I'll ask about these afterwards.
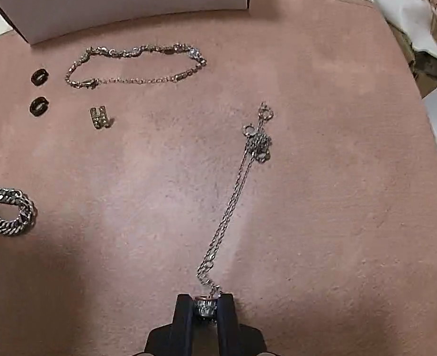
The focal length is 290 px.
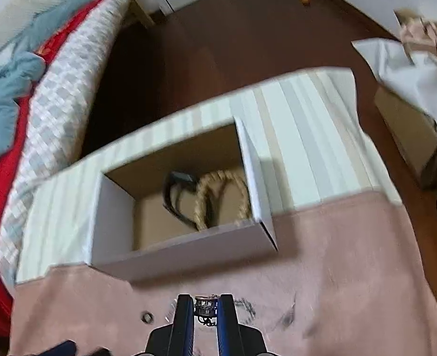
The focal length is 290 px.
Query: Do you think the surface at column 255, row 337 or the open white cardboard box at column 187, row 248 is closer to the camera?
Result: The surface at column 255, row 337 is nearer the lens.
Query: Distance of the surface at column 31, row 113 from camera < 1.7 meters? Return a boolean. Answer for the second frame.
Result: True
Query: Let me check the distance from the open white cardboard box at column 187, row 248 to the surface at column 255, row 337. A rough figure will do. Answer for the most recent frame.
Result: Estimated: 0.17 meters.
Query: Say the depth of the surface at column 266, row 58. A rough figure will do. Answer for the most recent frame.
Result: Estimated at 1.22 meters.
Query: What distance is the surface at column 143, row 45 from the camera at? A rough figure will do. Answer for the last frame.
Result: Somewhere near 1.86 meters.
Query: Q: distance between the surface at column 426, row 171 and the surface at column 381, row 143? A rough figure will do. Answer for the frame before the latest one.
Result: roughly 0.03 meters
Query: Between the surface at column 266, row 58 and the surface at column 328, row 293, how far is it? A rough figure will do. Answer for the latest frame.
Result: 1.18 meters or so.
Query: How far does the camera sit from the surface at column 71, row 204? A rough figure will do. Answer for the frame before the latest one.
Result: About 0.14 meters.
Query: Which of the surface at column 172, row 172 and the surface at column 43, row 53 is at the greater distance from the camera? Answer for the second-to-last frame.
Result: the surface at column 43, row 53
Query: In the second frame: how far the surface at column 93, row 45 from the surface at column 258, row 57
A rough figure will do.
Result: Approximately 0.70 meters.
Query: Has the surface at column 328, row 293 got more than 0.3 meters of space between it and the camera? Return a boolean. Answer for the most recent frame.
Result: False
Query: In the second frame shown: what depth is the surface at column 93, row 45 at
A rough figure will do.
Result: 0.98 meters, roughly.
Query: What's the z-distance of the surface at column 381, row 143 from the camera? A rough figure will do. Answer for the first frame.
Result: The surface at column 381, row 143 sits about 0.15 meters away.
